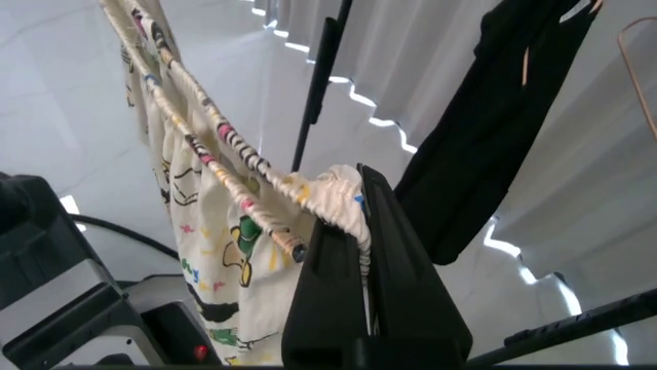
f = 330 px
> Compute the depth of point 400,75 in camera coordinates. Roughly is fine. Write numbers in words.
Fifty-eight inches
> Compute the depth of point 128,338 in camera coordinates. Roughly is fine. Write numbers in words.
Nineteen inches
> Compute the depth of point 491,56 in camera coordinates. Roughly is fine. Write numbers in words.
Eighteen inches
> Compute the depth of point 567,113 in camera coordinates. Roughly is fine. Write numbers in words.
Forty inches
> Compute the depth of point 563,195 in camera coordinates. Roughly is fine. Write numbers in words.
Forty-four inches
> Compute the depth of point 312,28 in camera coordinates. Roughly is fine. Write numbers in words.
Sixty-eight inches
